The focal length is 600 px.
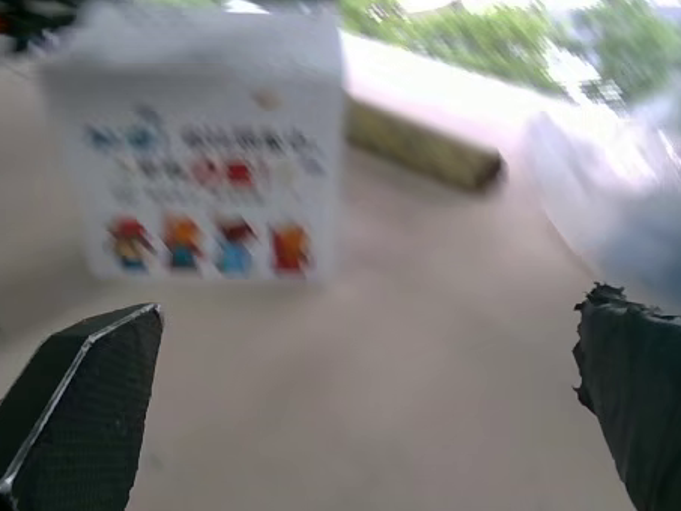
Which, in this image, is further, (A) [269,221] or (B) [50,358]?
(A) [269,221]

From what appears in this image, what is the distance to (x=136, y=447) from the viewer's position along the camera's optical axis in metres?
0.085

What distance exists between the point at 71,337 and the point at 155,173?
279 millimetres

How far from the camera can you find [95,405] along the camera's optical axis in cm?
7.2

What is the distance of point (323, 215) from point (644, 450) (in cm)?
28.1

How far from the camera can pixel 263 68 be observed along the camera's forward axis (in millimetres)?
322

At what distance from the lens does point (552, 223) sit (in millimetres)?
447

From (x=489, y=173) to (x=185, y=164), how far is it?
0.899 feet

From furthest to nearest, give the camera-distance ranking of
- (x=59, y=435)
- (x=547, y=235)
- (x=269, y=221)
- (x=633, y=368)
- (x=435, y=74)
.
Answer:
(x=435, y=74), (x=547, y=235), (x=269, y=221), (x=633, y=368), (x=59, y=435)

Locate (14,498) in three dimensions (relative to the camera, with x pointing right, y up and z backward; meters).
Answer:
(-0.033, -0.024, -0.056)

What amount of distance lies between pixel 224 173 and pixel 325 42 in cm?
10.0

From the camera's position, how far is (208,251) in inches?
14.34

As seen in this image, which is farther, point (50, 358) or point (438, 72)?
point (438, 72)

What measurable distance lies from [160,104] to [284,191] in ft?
0.277

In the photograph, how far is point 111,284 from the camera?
376 mm

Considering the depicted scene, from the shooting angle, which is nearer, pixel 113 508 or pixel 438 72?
pixel 113 508

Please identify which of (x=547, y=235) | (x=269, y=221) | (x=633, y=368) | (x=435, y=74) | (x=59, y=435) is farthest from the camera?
(x=435, y=74)

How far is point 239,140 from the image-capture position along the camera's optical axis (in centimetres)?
33.1

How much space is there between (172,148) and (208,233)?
0.056 metres

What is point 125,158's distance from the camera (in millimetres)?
334

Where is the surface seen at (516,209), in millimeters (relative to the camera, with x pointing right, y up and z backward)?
(145, 38, -498)

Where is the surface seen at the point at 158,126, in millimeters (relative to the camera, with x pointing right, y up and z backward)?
(-103, 72, -326)

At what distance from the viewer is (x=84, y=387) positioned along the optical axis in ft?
0.230
